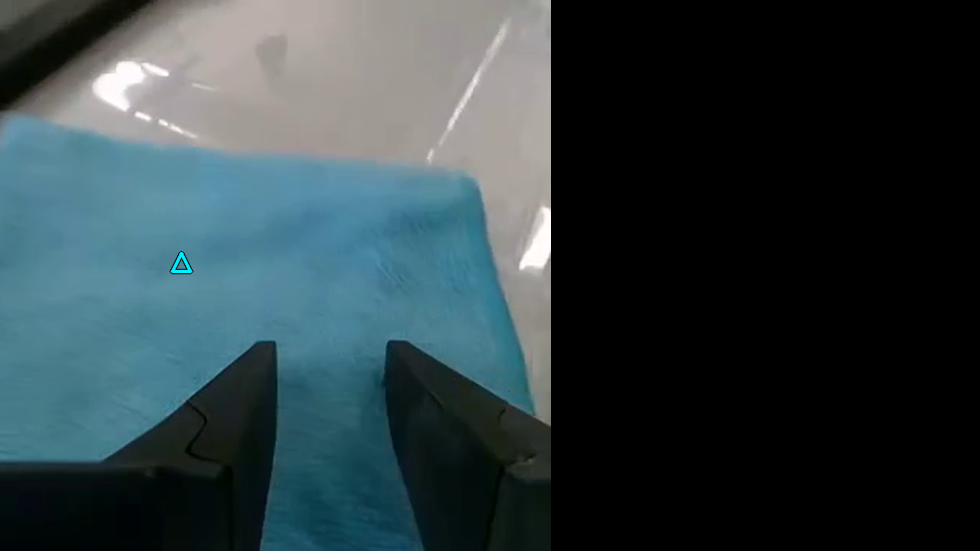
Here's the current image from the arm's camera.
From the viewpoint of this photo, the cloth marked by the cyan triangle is 13.8 centimeters away.
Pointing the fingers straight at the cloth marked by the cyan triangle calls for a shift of 4.1 centimeters to the left and 1.3 centimeters up.
